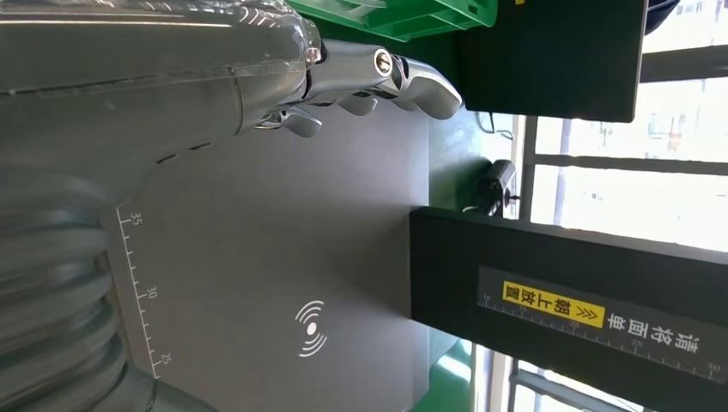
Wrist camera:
**Give me the range from the camera to the spot at 182,306. (Unit: millimetres)**
~217 millimetres

